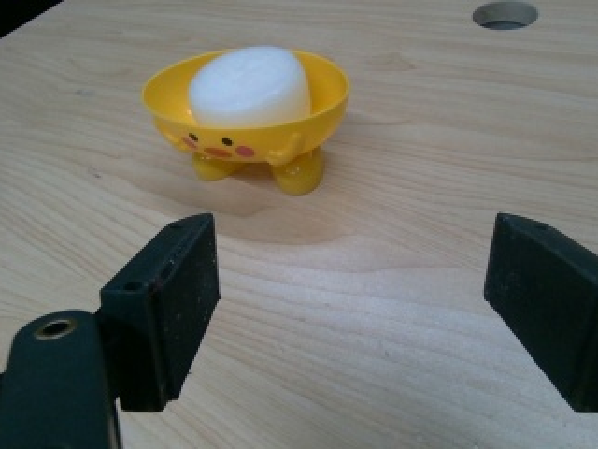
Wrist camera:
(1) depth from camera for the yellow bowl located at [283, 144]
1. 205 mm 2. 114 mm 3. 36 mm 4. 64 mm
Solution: 1.
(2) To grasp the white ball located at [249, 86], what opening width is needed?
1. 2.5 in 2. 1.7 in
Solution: 1.
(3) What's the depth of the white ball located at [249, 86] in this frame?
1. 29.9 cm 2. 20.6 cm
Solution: 2.
